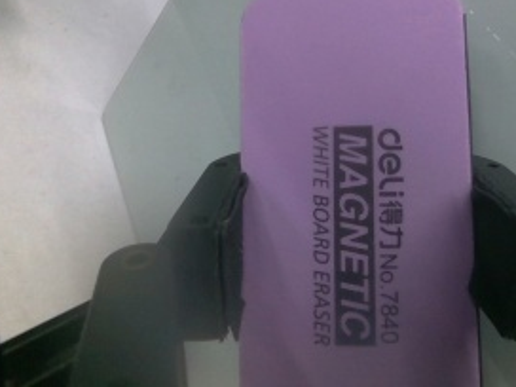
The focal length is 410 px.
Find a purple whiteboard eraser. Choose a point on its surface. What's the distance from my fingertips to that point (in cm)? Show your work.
Where the fingertips would meet: at (346, 183), depth ≈ 11.2 cm
Purple whiteboard eraser: at (361, 313), depth ≈ 8.5 cm
Ahead = object depth - fingertip depth = 8.5 - 11.2 = -2.7 cm
Right of the fingertips ≈ 0.1 cm
Down from the fingertips ≈ 2.6 cm
Total distance = sqrt(ahead^2 + right^2 + down^2) = sqrt((-2.7)^2 + 0.1^2 + 2.6^2) = 3.7 cm
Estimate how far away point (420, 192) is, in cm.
8.5
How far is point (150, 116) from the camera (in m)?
0.210
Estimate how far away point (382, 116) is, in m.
0.087
